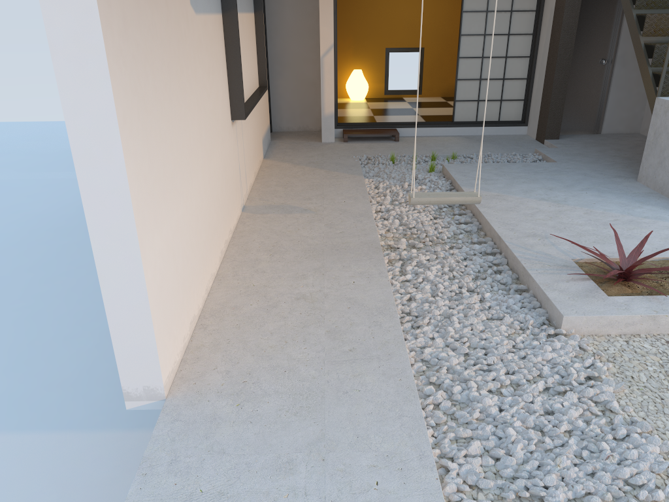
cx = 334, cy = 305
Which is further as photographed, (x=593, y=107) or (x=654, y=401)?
(x=593, y=107)

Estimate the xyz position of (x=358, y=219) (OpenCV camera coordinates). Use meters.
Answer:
(0.19, -0.68, 4.56)

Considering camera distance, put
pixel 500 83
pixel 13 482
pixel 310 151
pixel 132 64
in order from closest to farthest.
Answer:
1. pixel 132 64
2. pixel 13 482
3. pixel 310 151
4. pixel 500 83

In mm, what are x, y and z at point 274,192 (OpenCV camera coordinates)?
(-548, -1036, 5290)

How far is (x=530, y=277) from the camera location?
3.45m

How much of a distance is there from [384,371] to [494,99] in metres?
6.06

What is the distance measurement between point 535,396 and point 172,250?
68.1 inches

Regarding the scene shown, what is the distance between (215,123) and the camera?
370 centimetres

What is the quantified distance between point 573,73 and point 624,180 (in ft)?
8.13

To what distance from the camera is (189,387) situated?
8.31 ft

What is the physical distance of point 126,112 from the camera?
2.03m

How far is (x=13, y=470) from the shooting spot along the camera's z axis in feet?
10.1

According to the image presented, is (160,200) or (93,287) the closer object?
(160,200)

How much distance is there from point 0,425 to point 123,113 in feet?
7.65

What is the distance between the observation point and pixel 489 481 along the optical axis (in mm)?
2043

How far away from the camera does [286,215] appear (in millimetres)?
4685

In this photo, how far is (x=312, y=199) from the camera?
5090 mm

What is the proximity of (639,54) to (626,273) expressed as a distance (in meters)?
2.97

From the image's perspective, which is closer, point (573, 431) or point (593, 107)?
point (573, 431)

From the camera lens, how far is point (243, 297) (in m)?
3.34

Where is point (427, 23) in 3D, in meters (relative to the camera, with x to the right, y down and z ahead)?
(1.54, -4.68, 9.56)

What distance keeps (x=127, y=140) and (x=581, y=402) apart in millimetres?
2102

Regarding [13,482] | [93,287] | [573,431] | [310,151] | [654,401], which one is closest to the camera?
[573,431]
